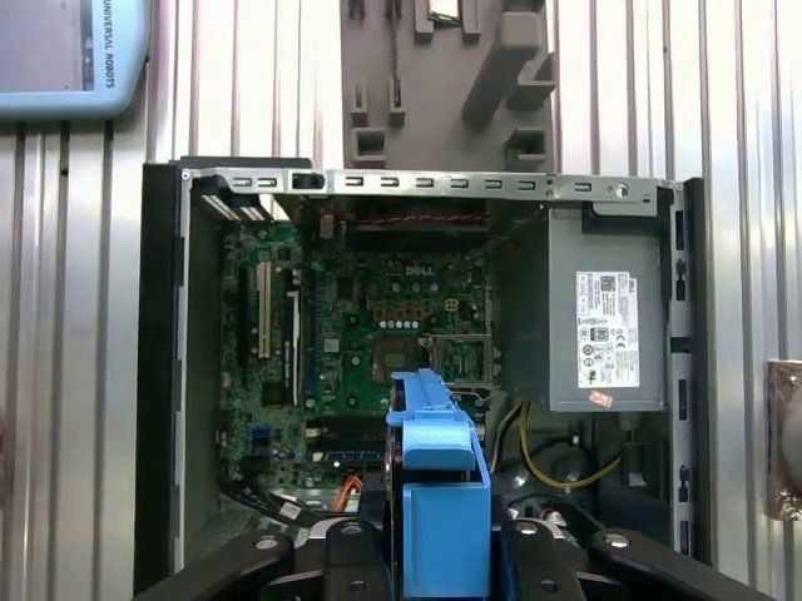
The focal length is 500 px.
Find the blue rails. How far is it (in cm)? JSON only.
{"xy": [439, 502], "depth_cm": 12.1}
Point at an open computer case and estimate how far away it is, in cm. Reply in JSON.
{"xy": [164, 377], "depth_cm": 29.5}
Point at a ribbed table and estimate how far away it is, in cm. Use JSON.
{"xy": [739, 251], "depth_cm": 51.1}
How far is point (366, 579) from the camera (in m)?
0.094
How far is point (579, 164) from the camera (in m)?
0.502
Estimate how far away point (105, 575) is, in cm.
45.2
